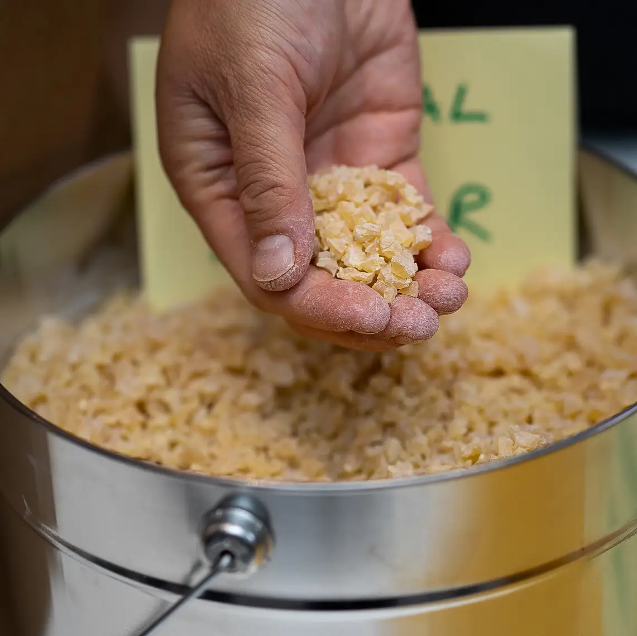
The actual length of the yellow sign @ (461, 159) is close to 21.1 centimetres.
The green handwritten letter @ (468, 207) measures 1.9 centimetres across.
The camera depth at the yellow sign @ (461, 159) is 55.1 centimetres.
